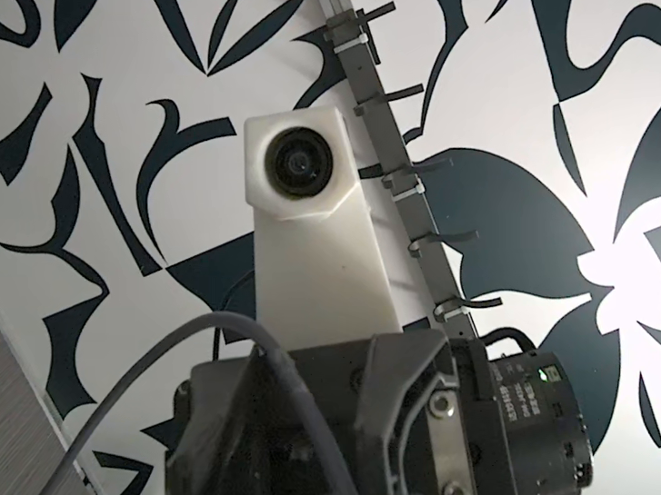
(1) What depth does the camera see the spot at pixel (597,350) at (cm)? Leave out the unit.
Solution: 72.0
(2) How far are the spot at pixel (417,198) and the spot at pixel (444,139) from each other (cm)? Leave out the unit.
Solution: 6.8
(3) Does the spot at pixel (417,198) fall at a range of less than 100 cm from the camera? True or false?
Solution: True.
